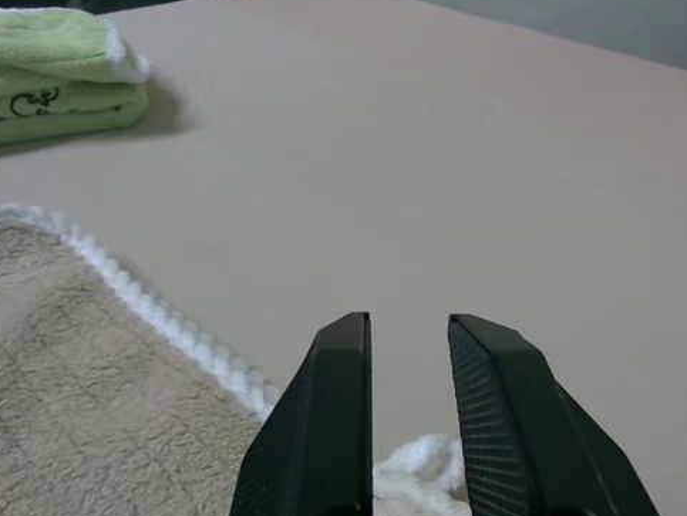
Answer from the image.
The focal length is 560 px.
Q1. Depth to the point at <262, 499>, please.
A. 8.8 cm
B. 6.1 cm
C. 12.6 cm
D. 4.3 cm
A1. B

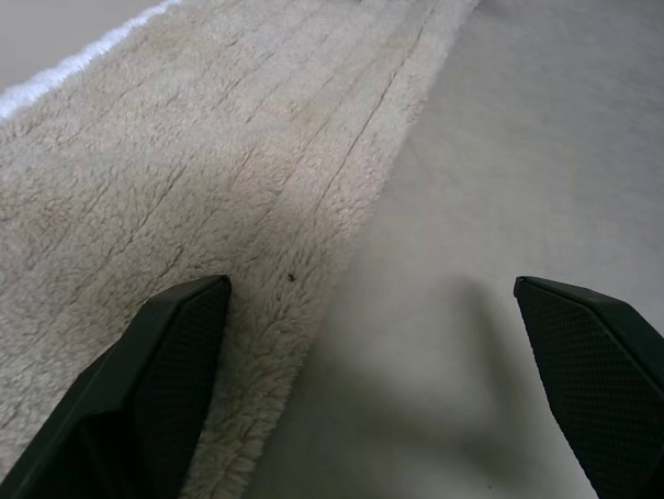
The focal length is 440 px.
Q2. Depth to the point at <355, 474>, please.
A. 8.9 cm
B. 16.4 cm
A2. A

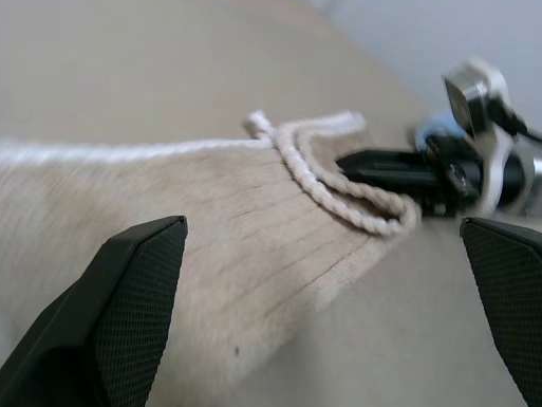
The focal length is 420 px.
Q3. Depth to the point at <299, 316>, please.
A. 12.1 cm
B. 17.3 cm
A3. B

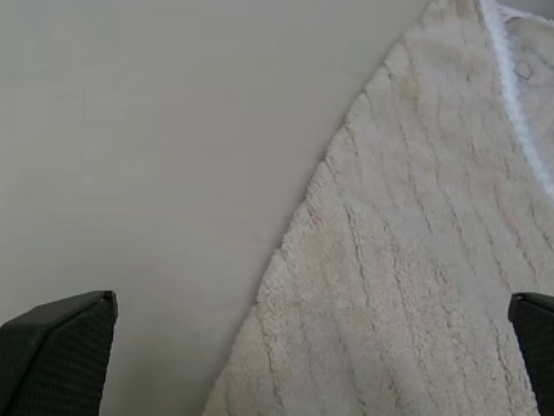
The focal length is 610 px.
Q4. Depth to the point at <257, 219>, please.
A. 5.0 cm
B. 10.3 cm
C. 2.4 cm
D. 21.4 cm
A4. D

